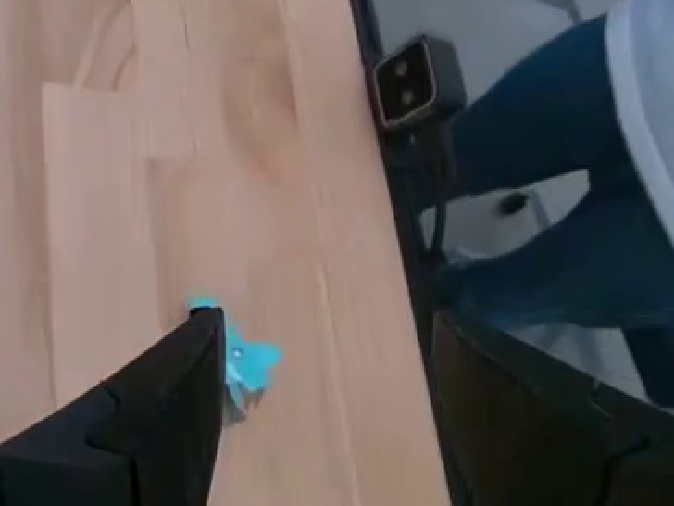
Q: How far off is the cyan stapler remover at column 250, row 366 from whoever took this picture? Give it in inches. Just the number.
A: 10.0
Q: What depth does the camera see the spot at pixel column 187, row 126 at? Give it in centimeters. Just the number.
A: 29.8
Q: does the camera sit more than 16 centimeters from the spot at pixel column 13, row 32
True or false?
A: True.
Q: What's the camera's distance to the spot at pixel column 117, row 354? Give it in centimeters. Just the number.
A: 24.9
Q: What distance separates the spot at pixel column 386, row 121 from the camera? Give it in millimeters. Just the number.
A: 364
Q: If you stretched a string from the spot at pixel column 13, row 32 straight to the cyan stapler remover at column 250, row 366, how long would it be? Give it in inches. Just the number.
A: 7.4
